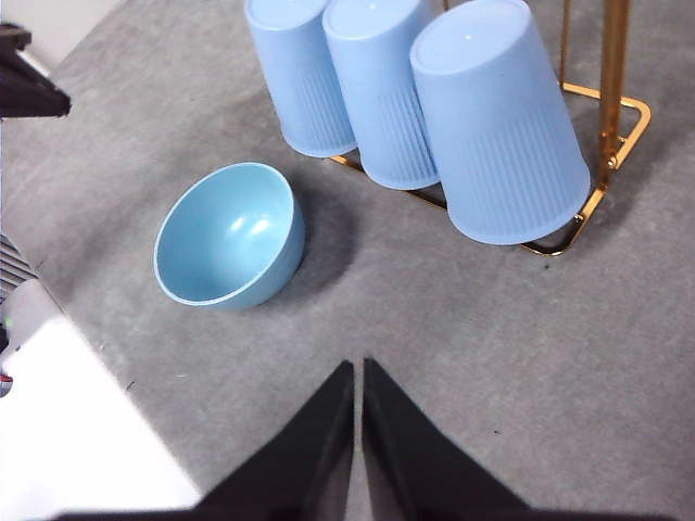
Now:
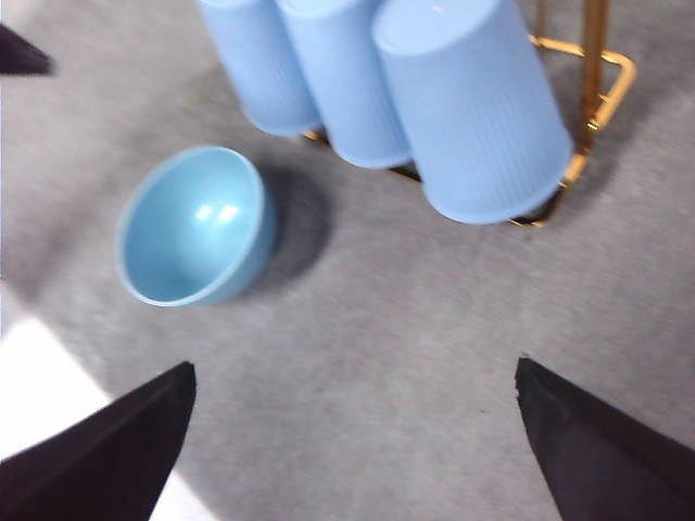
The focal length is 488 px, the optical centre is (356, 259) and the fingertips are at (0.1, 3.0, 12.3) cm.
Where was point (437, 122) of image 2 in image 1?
[464, 140]
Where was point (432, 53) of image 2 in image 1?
[463, 74]
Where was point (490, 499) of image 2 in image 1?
out of view
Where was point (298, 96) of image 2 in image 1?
[335, 117]
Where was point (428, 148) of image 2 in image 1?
[454, 166]
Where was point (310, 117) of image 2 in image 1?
[344, 139]
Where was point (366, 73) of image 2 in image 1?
[401, 95]
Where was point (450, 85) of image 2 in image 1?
[477, 105]
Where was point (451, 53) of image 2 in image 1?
[480, 75]
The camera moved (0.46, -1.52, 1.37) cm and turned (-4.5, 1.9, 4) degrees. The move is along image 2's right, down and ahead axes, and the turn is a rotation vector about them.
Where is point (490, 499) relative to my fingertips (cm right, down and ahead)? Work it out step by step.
In image 1: out of view, so can't triangulate
Estimated depth ≈ 26.1 cm
Right of the camera = (x − centre x) × depth ÷ focal length = (490 − 356) × 26.1 ÷ 488 = 7.2 cm
Down from the camera = (y − centre y) × depth ÷ focal length = (499 − 259) × 26.1 ÷ 488 = 12.8 cm
From the fingertips = (right, down, depth) − fingertips = (7.2, 12.8, 26.1) − (0.1, 3.0, 12.3) = (7.1, 9.8, 13.8) cm
Between the fingers? no
